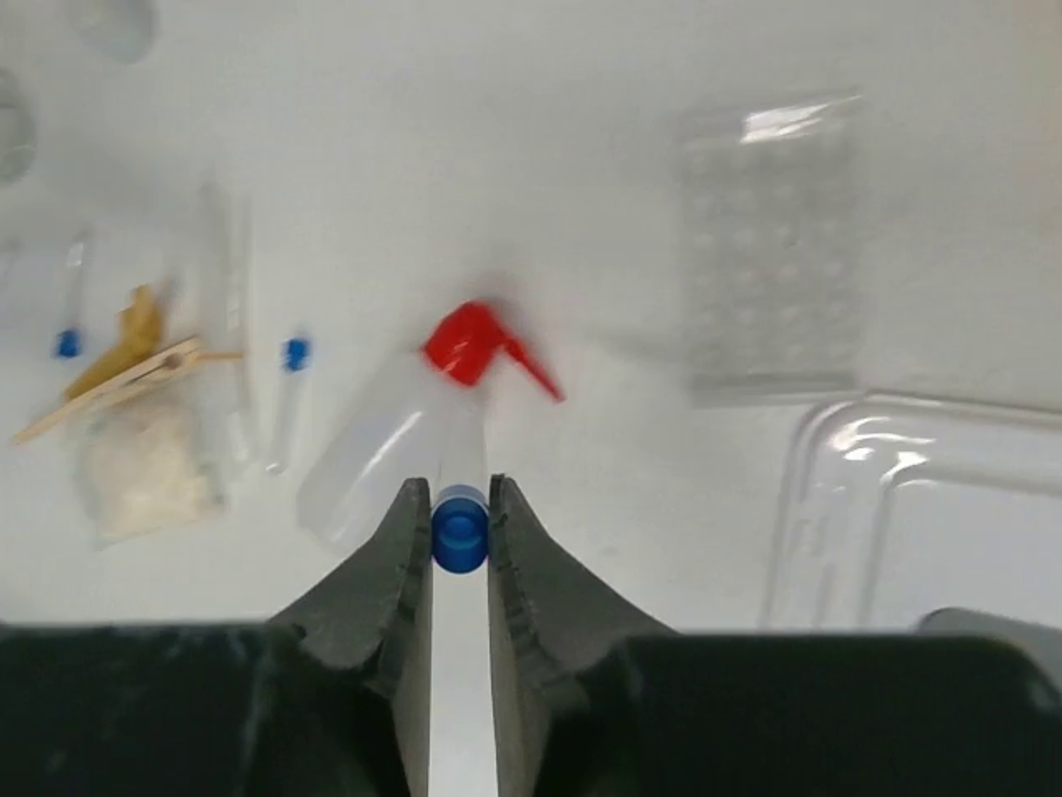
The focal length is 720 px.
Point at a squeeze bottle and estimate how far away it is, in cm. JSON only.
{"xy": [422, 399], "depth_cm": 35.9}
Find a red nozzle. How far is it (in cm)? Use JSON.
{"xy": [470, 336], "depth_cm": 35.4}
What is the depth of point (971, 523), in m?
0.320
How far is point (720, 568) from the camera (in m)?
0.369
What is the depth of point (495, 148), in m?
0.379
